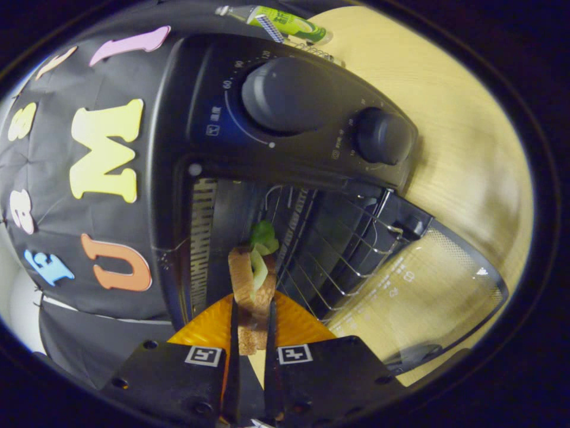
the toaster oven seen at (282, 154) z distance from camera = 87 mm.
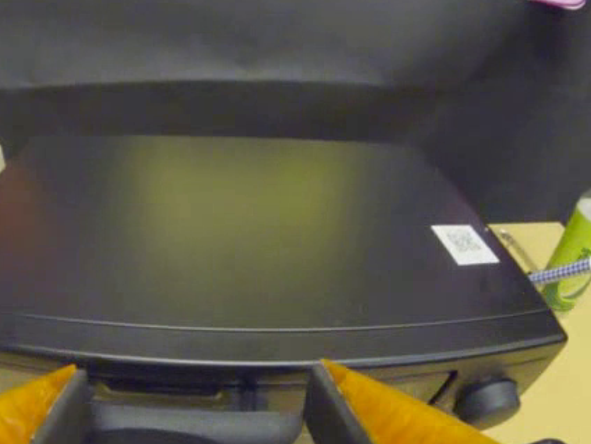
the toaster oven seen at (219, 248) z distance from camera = 196 mm.
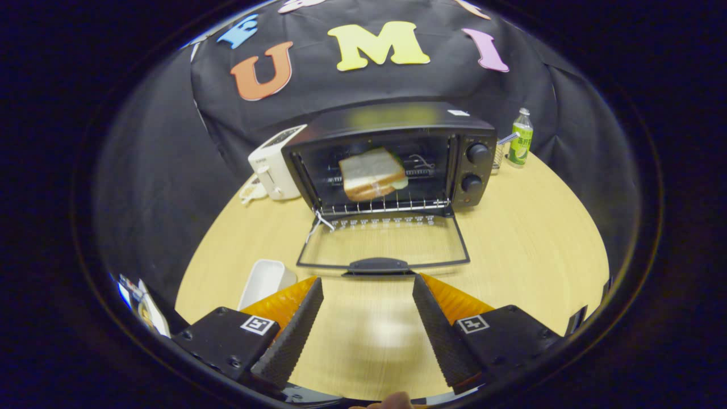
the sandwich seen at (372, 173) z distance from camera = 274 mm.
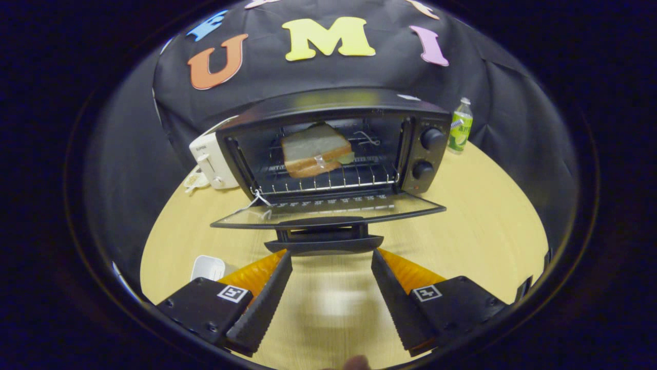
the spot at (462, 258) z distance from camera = 159 mm.
